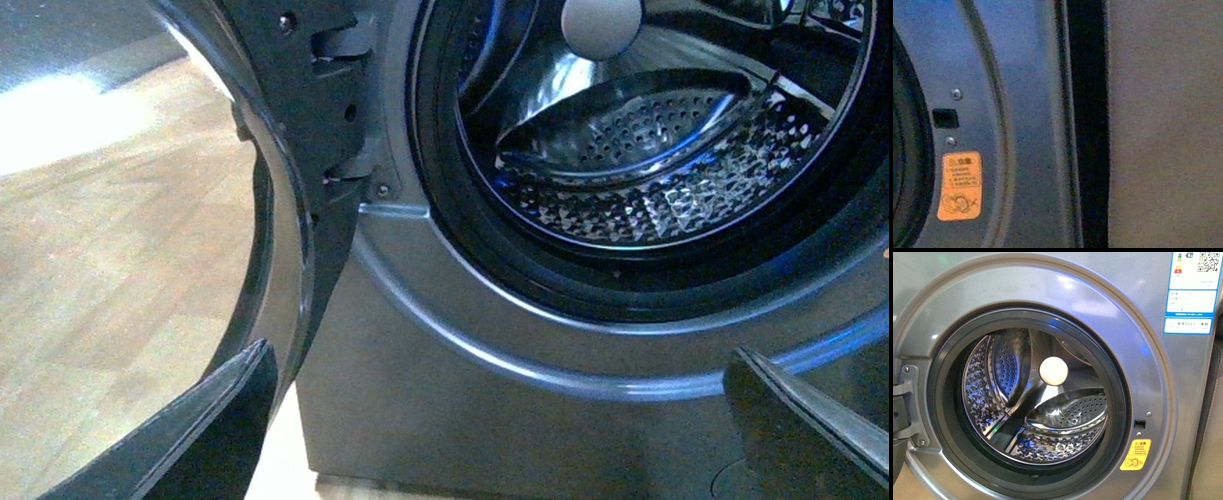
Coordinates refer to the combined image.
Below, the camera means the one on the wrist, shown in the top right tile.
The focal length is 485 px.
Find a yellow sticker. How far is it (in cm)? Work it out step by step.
Location: (960, 186)
Edge pixels: (942, 186), (982, 186)
Size in pixels = 982 − 942 = 40 px
Actual size ≈ 3.3 cm
Depth = focal length × actual size ÷ size in pixels = 485 × 3.3 ÷ 40 = 40.0 cm
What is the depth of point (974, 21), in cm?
31.5
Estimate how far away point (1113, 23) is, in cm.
32.7
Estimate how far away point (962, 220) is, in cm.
40.0
